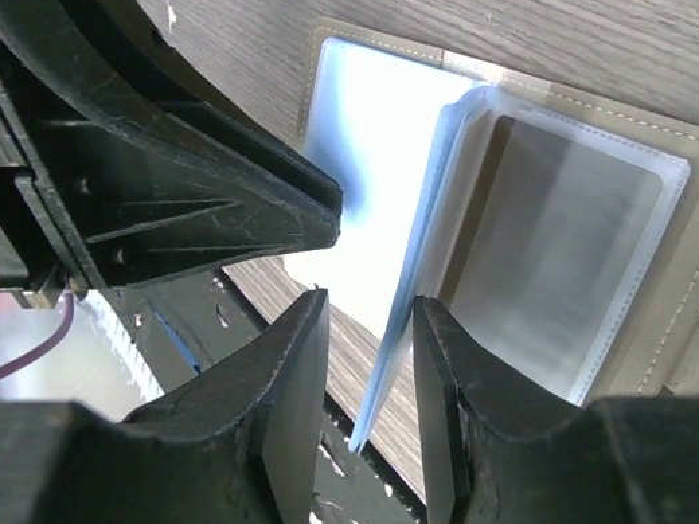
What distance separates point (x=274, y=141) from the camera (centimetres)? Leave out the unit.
19.7
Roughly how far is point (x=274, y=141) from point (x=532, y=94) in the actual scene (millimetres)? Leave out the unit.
85
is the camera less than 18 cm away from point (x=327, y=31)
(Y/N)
N.
